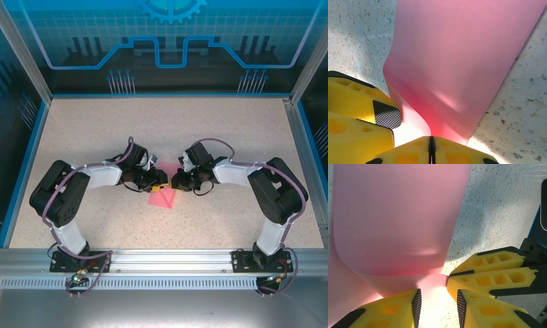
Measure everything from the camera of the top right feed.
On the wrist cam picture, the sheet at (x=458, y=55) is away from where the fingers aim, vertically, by 52 mm up.
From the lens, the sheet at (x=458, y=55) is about 88 mm away.
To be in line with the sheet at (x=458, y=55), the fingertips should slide 16 mm to the right.
